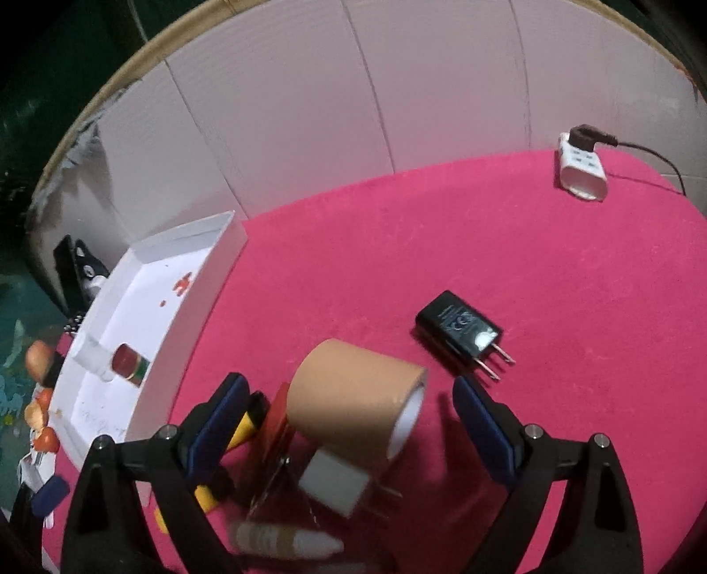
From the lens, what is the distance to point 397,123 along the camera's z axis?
0.250 metres

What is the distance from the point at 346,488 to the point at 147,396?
153 millimetres

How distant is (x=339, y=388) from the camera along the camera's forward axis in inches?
4.01

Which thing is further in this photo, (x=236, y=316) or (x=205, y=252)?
(x=205, y=252)

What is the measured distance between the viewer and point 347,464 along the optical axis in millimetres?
101

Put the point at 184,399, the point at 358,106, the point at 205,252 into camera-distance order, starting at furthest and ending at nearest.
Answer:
1. the point at 205,252
2. the point at 358,106
3. the point at 184,399

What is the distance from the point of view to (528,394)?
116mm

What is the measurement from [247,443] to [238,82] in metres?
0.325

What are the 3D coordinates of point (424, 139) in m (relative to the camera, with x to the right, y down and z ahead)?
(0.083, -0.181, 0.264)

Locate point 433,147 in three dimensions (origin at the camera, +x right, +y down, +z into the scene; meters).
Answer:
(0.096, -0.174, 0.270)

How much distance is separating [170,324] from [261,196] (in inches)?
7.82

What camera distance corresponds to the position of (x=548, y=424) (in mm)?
102

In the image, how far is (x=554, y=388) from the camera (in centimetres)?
11.1

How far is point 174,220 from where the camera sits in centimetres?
31.5

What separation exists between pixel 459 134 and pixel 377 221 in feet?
0.517

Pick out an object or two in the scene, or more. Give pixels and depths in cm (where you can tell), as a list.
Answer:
- beige tube [287, 541]
- white power strip [583, 175]
- tan tape roll [354, 406]: 9.6 cm
- white plug adapter [334, 486]: 9.6 cm
- black charger [460, 331]: 13.0 cm

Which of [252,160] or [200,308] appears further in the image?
[252,160]

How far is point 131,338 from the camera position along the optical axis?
246 millimetres
